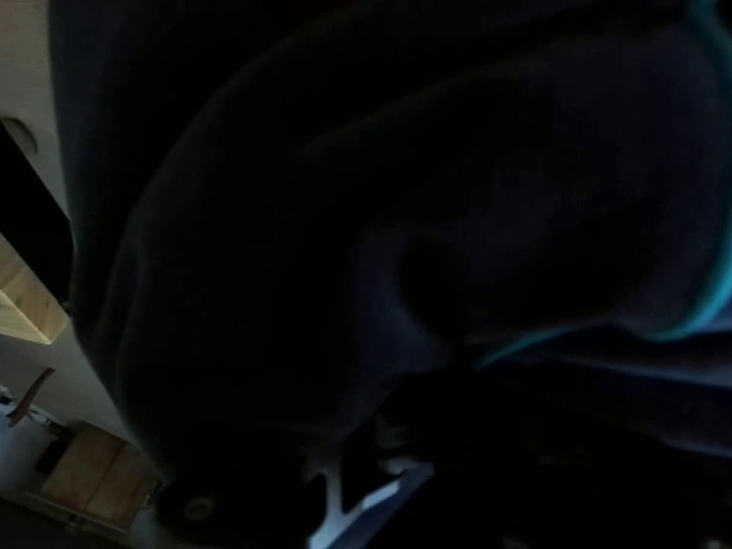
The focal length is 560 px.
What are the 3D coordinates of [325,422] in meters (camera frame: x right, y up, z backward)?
(-0.008, -0.029, -0.109)

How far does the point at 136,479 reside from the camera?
3.580 meters

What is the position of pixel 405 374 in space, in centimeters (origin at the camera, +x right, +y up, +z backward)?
(0.8, -2.0, -11.3)

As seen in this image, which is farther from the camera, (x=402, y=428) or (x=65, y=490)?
(x=65, y=490)

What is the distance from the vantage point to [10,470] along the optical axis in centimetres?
350.5

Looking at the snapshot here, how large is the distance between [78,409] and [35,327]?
338.7 cm

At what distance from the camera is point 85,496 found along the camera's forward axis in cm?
340.2

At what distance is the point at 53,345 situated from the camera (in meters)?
2.640

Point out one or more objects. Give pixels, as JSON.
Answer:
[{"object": "navy cushion", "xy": [312, 222]}]

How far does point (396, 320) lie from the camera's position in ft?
0.341

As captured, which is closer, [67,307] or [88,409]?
[67,307]

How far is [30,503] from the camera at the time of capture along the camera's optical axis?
11.127ft

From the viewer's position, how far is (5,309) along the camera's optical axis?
462 mm

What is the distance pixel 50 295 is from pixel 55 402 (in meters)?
3.463

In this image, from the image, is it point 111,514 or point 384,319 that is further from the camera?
point 111,514

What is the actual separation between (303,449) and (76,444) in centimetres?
402.7

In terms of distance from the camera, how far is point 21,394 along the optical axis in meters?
3.355

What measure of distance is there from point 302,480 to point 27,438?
429.3cm
